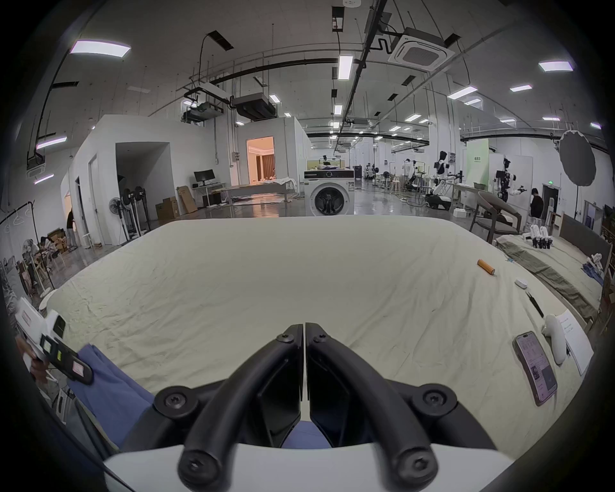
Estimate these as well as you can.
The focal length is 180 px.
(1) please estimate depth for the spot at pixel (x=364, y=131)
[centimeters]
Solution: 694.2 cm
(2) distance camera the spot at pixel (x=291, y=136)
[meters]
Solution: 6.092 m
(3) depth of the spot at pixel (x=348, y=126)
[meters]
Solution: 6.810 m
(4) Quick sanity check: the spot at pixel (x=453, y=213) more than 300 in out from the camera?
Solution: no
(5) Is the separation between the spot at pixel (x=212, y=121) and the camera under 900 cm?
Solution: yes
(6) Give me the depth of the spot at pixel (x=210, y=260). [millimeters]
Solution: 561 mm
